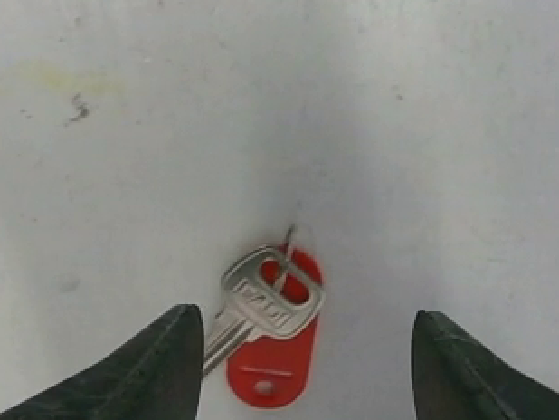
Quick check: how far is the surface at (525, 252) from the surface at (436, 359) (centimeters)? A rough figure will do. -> 7 cm
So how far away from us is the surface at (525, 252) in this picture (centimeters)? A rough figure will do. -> 18 cm
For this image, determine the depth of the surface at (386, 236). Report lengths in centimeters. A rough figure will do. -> 18 cm
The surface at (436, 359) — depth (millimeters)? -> 115 mm
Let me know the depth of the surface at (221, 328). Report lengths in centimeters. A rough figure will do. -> 19 cm
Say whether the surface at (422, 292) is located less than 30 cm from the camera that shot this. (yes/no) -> Yes
